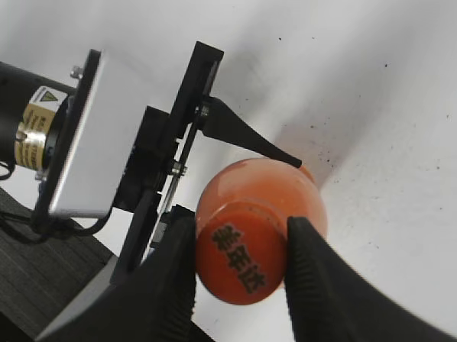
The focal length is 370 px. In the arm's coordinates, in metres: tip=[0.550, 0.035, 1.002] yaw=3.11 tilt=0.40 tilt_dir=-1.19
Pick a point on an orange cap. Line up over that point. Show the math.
Orange cap: at (243, 259)
Spot straight below the gripper: (242, 247)
Error right in the image: about 0.001 m
Error up in the image: about -0.002 m
Image right, in the arm's axes = (cos(yaw), sin(yaw)) = (cos(3.11), sin(3.11)) = (-1.000, 0.032)
Image up, in the arm's axes = (-sin(yaw), cos(yaw)) = (-0.032, -1.000)
Move = error right * image right + error up * image up = 0.001 * (-1.000, 0.032) + (-0.002) * (-0.032, -1.000) = (-0.001, 0.002) m
New position = tip + move = (0.550, 0.035) + (-0.001, 0.002) = (0.549, 0.037) m
Distance to move = sqrt((-0.001)^2 + 0.002^2) = 0.002 m
Lined up to begin with (within 0.02 m)? 0.002 < 0.02, so yes
